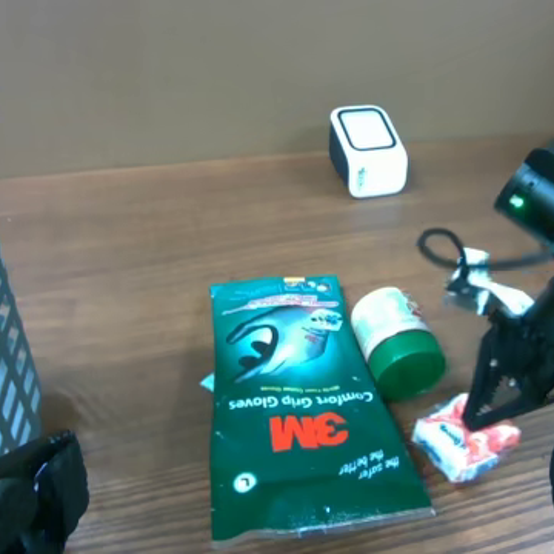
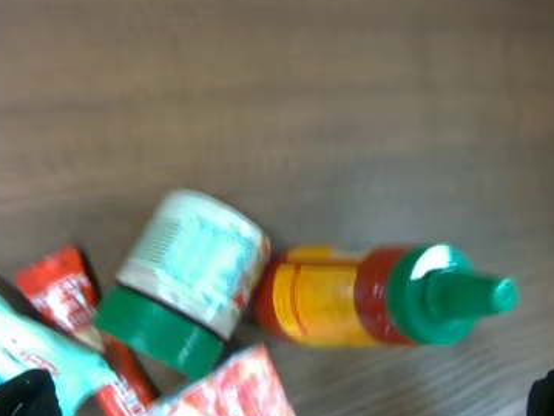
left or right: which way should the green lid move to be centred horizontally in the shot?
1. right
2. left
1
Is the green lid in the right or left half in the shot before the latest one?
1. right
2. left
1
